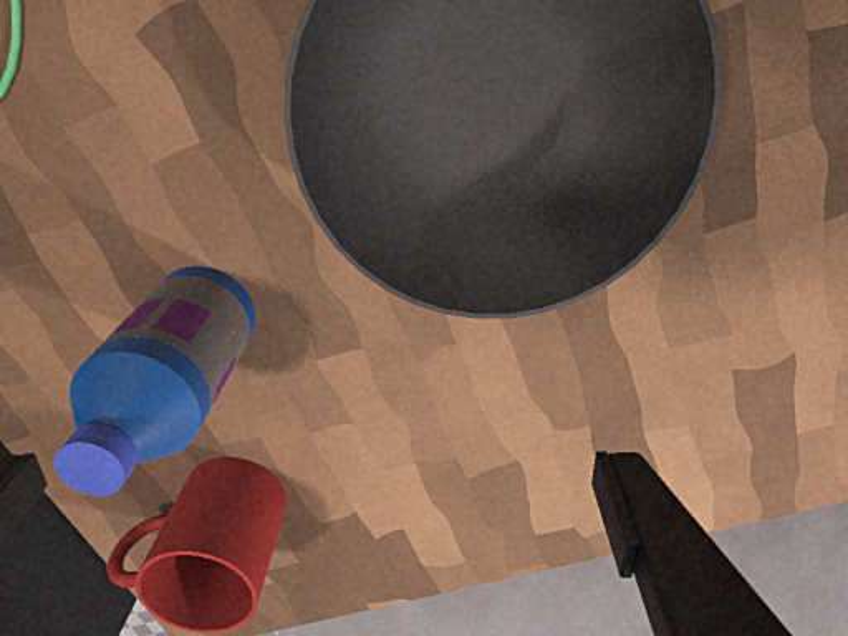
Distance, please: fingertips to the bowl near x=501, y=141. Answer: approx. 10.3 inches
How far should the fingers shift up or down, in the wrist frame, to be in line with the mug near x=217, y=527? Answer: down: 8.9 inches
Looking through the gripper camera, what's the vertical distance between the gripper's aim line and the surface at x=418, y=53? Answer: up: 1.9 inches
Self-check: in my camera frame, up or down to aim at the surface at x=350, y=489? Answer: down
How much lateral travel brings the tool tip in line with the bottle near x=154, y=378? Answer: left: 4.3 inches
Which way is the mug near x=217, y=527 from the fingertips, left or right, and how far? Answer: left: 4.6 inches
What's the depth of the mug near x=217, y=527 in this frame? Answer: approx. 15.6 inches
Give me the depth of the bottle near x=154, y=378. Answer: approx. 11.4 inches
